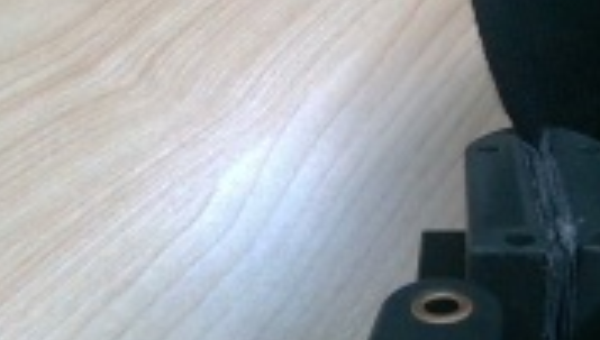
How far does the camera sit from point (244, 190) (centimetres)?
Answer: around 23.5 centimeters
Please tell me the depth of point (170, 267) as seen from the camera. In centimetres, please.
Answer: around 21.9 centimeters
quick q: point (224, 92) under 57 centimeters from the cam? Write 1 for yes and 0 for no.
Answer: 1
Report the depth value at point (473, 109). In centimetres, please.
Answer: around 25.7 centimeters
How far back from the lens is point (187, 52) (centimetres)?
Answer: around 26.9 centimeters
Given 51 centimeters, is point (271, 72) nearer the camera than that? Write 1 for yes and 0 for no.
Answer: 1
